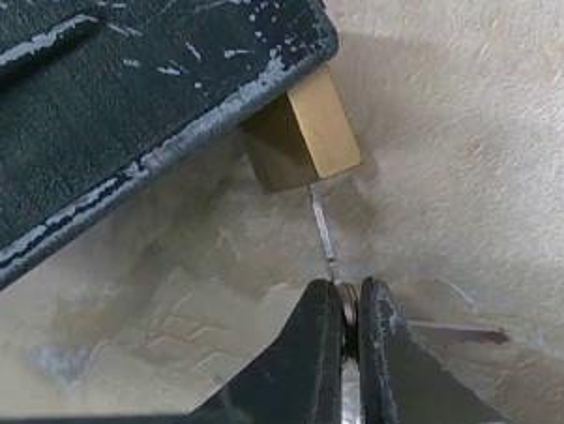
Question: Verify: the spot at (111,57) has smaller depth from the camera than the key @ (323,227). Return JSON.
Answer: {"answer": true}

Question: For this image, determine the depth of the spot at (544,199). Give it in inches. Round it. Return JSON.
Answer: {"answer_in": 6}

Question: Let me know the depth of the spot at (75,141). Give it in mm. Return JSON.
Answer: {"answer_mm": 106}

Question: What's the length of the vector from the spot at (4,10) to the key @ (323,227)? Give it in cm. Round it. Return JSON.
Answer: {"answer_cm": 9}

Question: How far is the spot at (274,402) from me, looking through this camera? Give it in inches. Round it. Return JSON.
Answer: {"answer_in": 3}

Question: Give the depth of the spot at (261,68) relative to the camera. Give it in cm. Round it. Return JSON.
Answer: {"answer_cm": 11}

